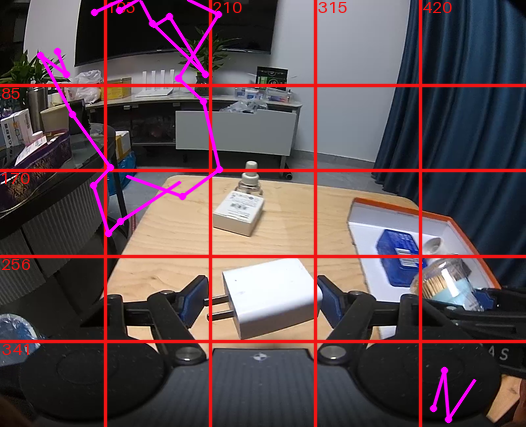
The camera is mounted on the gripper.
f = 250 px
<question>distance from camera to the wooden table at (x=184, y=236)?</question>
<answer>33.7 centimetres</answer>
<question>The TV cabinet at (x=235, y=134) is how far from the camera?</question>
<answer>116.5 centimetres</answer>
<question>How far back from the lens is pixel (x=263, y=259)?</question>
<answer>32.0 centimetres</answer>
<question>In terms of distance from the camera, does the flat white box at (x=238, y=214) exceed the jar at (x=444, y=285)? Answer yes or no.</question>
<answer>Yes</answer>
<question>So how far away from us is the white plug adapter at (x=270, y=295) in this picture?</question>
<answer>12.9 centimetres</answer>
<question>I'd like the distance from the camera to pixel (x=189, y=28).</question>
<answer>109.1 centimetres</answer>
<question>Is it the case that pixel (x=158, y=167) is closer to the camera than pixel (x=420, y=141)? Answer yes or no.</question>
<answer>No</answer>
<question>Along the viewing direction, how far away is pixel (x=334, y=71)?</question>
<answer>135.9 centimetres</answer>
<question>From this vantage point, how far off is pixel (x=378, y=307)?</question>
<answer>9.4 centimetres</answer>
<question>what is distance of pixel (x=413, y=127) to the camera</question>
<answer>124.5 centimetres</answer>
